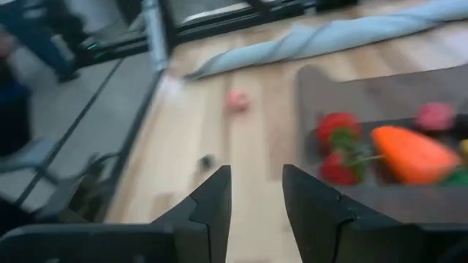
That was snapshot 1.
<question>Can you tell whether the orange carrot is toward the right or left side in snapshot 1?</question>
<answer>right</answer>
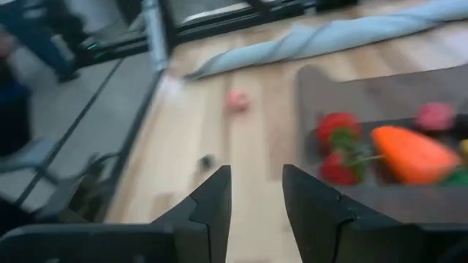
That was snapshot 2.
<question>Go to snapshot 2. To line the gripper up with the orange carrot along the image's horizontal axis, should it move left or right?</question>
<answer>right</answer>
